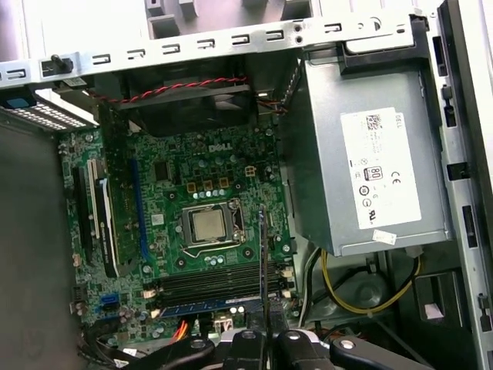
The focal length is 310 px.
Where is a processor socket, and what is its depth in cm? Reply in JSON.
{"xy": [212, 225], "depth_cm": 33.6}
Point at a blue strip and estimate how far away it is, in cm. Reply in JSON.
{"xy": [144, 248], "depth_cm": 32.6}
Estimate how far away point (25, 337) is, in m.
0.261
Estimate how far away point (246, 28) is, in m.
0.191
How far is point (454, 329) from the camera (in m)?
0.217
